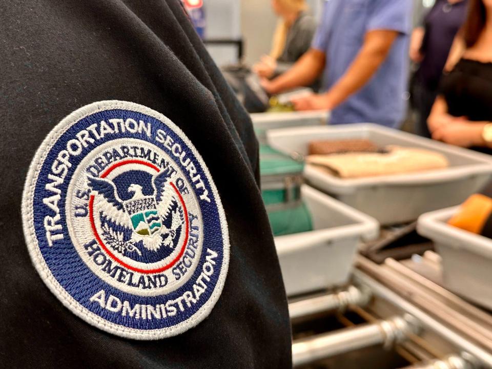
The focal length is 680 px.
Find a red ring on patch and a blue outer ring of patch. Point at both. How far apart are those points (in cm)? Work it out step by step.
Red ring on patch: pixel (107, 249), depth ≈ 24.6 cm
Blue outer ring of patch: pixel (70, 257), depth ≈ 24.1 cm
Offset in the image plane ≈ 1.2 cm
Depth offset = 24.6 − 24.1 = 0.5 cm
Total distance = √(offset in the image plane² + depth offset²) = √(1.2² + 0.5²) = 1.3 cm
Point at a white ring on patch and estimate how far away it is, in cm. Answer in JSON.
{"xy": [126, 221], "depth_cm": 24.9}
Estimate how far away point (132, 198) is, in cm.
25.1
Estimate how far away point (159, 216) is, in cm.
25.5
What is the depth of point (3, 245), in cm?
23.8
